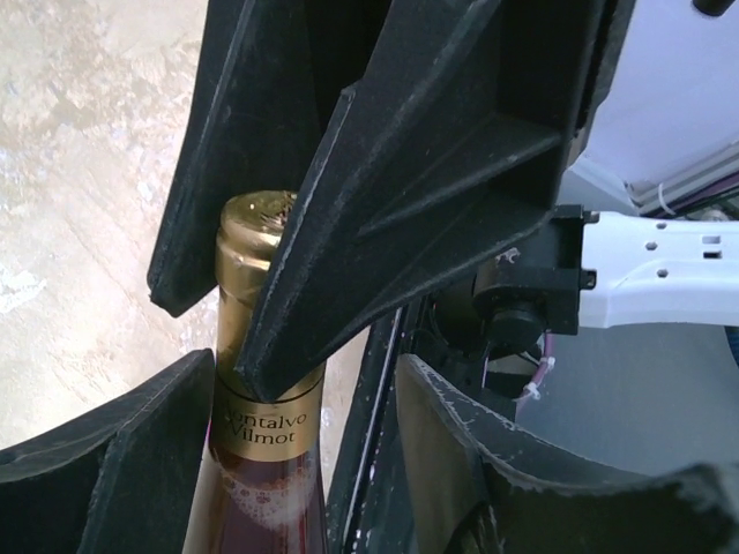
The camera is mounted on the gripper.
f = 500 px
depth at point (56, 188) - 33.3 cm
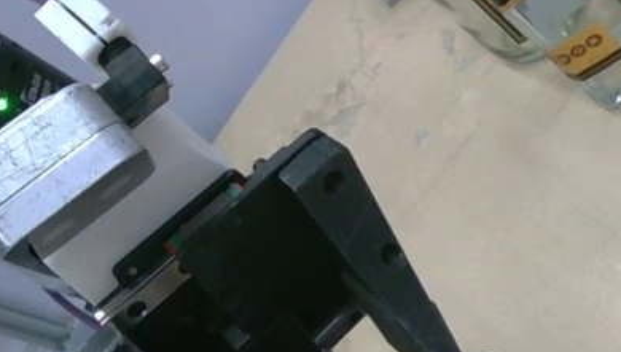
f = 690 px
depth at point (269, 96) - 82.4 cm
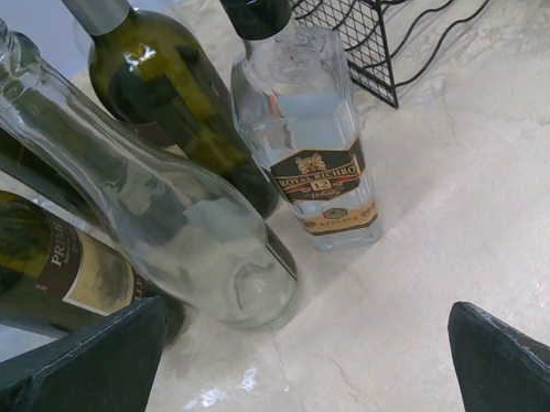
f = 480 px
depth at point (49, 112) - 19.6 cm
